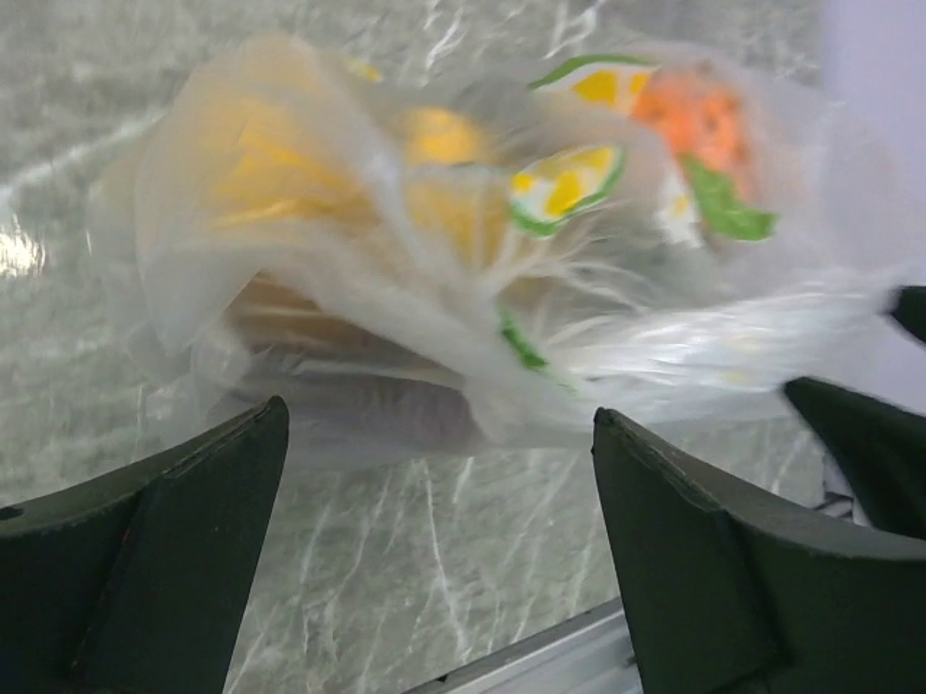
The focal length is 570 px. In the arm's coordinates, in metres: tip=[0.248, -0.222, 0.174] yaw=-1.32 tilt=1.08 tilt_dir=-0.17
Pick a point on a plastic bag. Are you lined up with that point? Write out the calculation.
Plastic bag: at (683, 252)
Spot straight below the gripper: (255, 397)
Error right in the image ≈ 0.095 m
Error up in the image ≈ 0.056 m
Image right, in the arm's axes = (cos(yaw), sin(yaw)) = (cos(-1.32), sin(-1.32)) = (0.248, -0.969)
Image up, in the arm's axes = (-sin(yaw), cos(yaw)) = (0.969, 0.248)
Move = error right × image right + error up × image up = 0.095 × (0.248, -0.969) + 0.056 × (0.969, 0.248) = (0.078, -0.078) m
New position = tip + move = (0.248, -0.222) + (0.078, -0.078) = (0.326, -0.300) m
Length of the move = √(0.078² + (-0.078)²) = 0.110 m
Lined up (within 0.02 m)? 0.110 ≥ 0.02, so no
